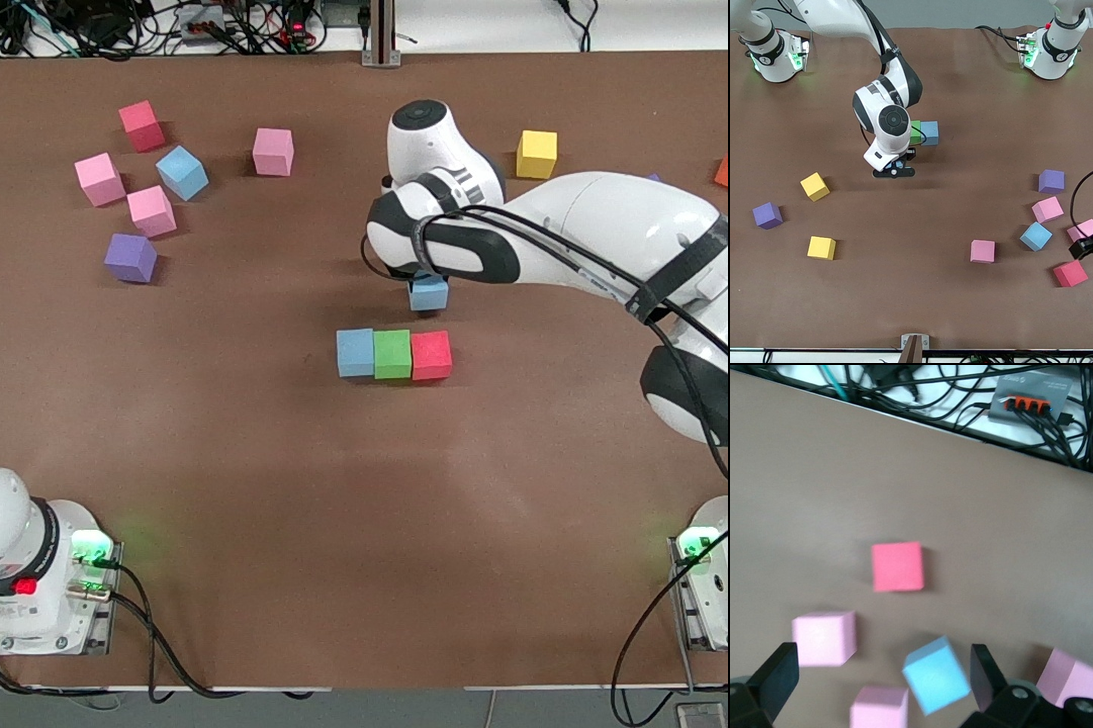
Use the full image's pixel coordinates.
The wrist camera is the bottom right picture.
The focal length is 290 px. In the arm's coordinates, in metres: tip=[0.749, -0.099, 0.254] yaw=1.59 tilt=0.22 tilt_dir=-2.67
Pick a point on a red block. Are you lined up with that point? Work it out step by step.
Red block: at (898, 565)
Spot straight below the gripper: (914, 612)
Offset right in the picture ≈ -0.014 m
Offset up in the picture ≈ 0.064 m
Picture right, in the arm's axes = (cos(yaw), sin(yaw)) = (cos(1.59), sin(1.59)) = (-0.019, 1.000)
Picture up, in the arm's axes = (-sin(yaw), cos(yaw)) = (-1.000, -0.019)
Move = offset right × picture right + offset up × picture up = -0.014 × (-0.019, 1.000) + 0.064 × (-1.000, -0.019) = (-0.064, -0.015) m
Goal = tip + move = (0.749, -0.099) + (-0.064, -0.015) = (0.685, -0.114) m
Length of the move = √((-0.064)² + (-0.015)²) = 0.066 m
Lined up (within 0.02 m)? 0.066 ≥ 0.02, so no
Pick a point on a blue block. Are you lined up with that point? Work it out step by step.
Blue block: at (937, 675)
Spot straight below the gripper: (914, 612)
Offset right in the picture ≈ 0.030 m
Offset up in the picture ≈ -0.070 m
Picture right, in the arm's axes = (cos(yaw), sin(yaw)) = (cos(1.59), sin(1.59)) = (-0.019, 1.000)
Picture up, in the arm's axes = (-sin(yaw), cos(yaw)) = (-1.000, -0.019)
Move = offset right × picture right + offset up × picture up = 0.030 × (-0.019, 1.000) + (-0.070) × (-1.000, -0.019) = (0.069, 0.031) m
Goal = tip + move = (0.749, -0.099) + (0.069, 0.031) = (0.818, -0.068) m
Length of the move = √(0.069² + 0.031²) = 0.076 m
Lined up (within 0.02 m)? 0.076 ≥ 0.02, so no
